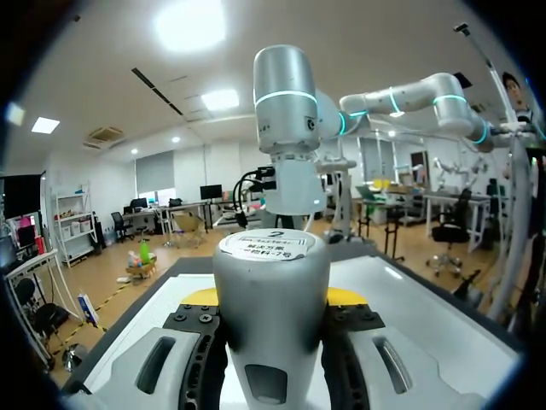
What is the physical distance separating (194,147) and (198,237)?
2.658 metres

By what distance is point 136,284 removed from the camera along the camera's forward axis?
163.9 cm

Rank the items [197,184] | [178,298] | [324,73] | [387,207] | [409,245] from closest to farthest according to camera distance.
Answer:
[178,298] < [387,207] < [324,73] < [409,245] < [197,184]

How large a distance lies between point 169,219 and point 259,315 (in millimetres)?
4763

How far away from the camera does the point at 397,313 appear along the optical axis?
8.64 inches

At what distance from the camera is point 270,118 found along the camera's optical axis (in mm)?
227

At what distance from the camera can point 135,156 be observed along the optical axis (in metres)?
4.141

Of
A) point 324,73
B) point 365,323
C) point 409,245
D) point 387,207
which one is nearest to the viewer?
point 365,323

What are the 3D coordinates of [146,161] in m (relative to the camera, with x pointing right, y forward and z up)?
(-4.011, 4.303, 1.543)

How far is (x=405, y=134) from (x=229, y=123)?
496.0 cm

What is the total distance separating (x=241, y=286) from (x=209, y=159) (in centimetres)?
527.5

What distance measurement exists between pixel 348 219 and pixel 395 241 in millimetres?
653

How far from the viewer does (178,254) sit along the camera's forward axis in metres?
2.837

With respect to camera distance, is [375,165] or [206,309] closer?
[206,309]

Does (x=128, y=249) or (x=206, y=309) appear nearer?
(x=206, y=309)

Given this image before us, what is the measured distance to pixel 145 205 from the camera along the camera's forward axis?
14.109ft

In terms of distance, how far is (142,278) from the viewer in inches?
72.22

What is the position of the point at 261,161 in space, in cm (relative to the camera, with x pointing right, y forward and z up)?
(-44.4, 483.4, 138.8)

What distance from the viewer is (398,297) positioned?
0.260 meters

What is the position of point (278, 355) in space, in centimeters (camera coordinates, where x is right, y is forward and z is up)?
(0.0, 6.2, -6.5)

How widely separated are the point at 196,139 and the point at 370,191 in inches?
173.10

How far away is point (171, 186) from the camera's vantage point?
180.06 inches

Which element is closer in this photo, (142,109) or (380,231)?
(142,109)
